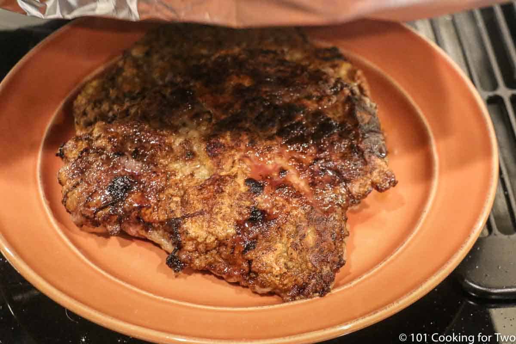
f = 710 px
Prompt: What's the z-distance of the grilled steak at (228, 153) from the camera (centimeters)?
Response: Estimated at 37.8 cm.

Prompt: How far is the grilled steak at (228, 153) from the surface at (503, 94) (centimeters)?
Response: They're about 19.4 cm apart.

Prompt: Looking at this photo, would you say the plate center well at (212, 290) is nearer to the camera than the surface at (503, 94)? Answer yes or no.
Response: yes

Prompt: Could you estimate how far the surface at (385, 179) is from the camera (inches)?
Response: Close to 15.0 in.

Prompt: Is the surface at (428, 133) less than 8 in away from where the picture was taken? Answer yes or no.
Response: no

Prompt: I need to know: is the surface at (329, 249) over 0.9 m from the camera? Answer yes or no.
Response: no

